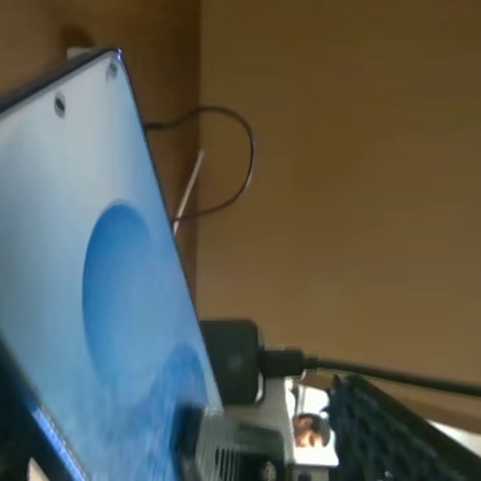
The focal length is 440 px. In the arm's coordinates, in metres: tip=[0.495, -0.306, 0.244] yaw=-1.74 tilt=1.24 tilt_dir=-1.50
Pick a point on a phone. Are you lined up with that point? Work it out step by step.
Phone: at (15, 205)
Where the gripper would land if lowered vertically: left of the image
Gap right in the image ≈ -0.031 m, after correcting for the viewing angle (in raw pixels, the point is right of the landing spot)
Gap up in the image ≈ 0.045 m
Image right, in the arm's axes = (cos(yaw), sin(yaw)) = (cos(-1.74), sin(-1.74)) = (-0.168, -0.986)
Image up, in the arm's axes = (-sin(yaw), cos(yaw)) = (0.986, -0.168)
Move = gap right * image right + gap up * image up = -0.031 * (-0.168, -0.986) + 0.045 * (0.986, -0.168) = (0.050, 0.023) m
Target = tip + move = (0.495, -0.306) + (0.050, 0.023) = (0.545, -0.283) m
Length of the move = sqrt(0.050^2 + 0.023^2) = 0.055 m
Lined up (within 0.02 m)? 0.055 >= 0.02, so no
